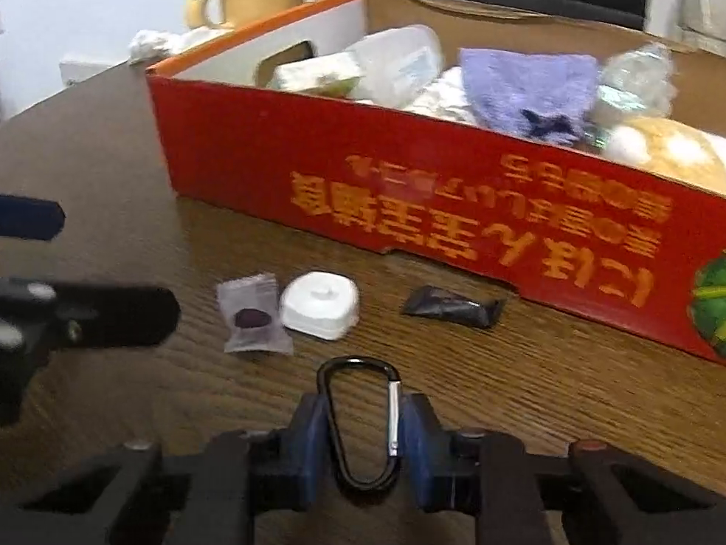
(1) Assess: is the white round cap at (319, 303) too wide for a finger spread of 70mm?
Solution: no
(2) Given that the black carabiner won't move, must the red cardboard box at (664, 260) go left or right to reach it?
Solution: left
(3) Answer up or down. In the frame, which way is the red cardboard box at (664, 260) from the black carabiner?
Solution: up
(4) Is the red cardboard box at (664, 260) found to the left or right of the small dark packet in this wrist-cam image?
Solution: right
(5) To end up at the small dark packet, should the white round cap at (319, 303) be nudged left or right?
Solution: right
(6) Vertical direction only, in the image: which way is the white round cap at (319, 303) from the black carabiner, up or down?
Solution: up
